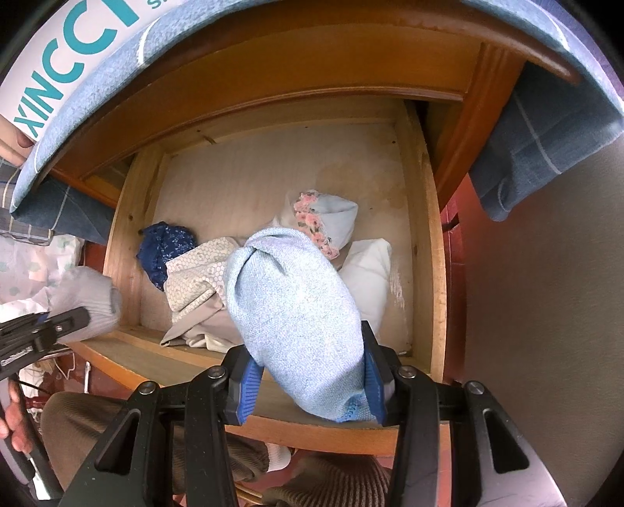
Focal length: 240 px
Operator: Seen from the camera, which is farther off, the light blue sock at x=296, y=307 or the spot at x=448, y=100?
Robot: The spot at x=448, y=100.
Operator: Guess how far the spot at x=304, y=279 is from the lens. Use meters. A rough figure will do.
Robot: It's roughly 0.09 meters from the lens.
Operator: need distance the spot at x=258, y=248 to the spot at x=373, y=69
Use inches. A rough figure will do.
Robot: ~5 inches
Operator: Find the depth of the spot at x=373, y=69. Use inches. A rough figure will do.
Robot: Its depth is about 4 inches.
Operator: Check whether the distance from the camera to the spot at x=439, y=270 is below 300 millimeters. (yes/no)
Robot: Yes.
